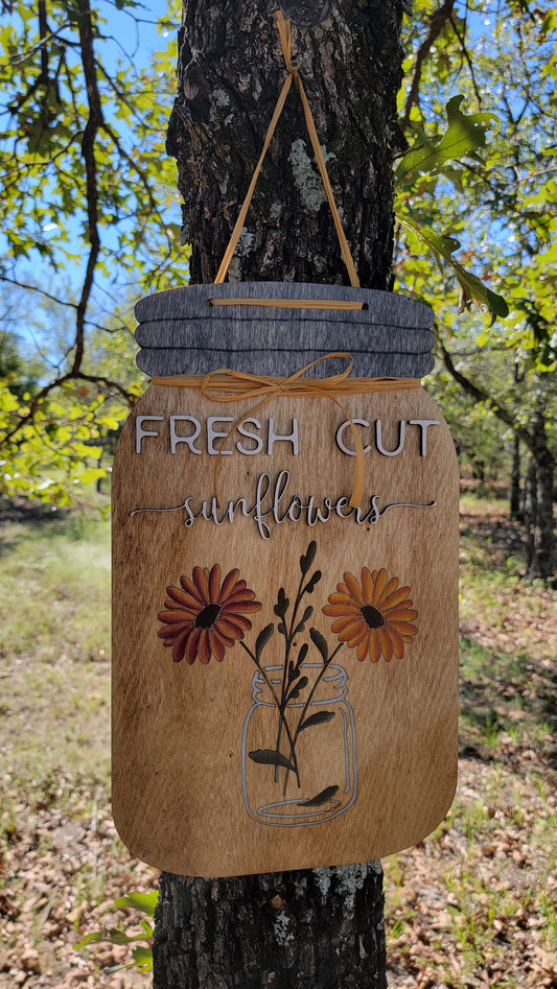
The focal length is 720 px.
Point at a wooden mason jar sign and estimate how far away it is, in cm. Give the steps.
Location: (284, 583)
Opposite edges: (276, 867), (288, 286)
Size in pixels = sqrt((288 - 276)^2 + (867 - 286)^2) = 581 px
True size ≈ 30.0 cm
Depth = focal length * true size / size in pixels = 720 * 30.0 / 581 = 37.2 cm
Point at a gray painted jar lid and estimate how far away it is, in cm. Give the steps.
Location: (283, 330)
Opposite edges: (137, 328), (432, 334)
Size in pixels = sqrt((432 - 137)^2 + (334 - 328)^2) = 295 px
True size ≈ 15.2 cm
Depth = focal length * true size / size in pixels = 720 * 15.2 / 295 = 37.1 cm
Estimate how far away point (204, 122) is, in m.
0.417
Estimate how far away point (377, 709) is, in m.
0.381
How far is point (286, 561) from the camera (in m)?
0.372
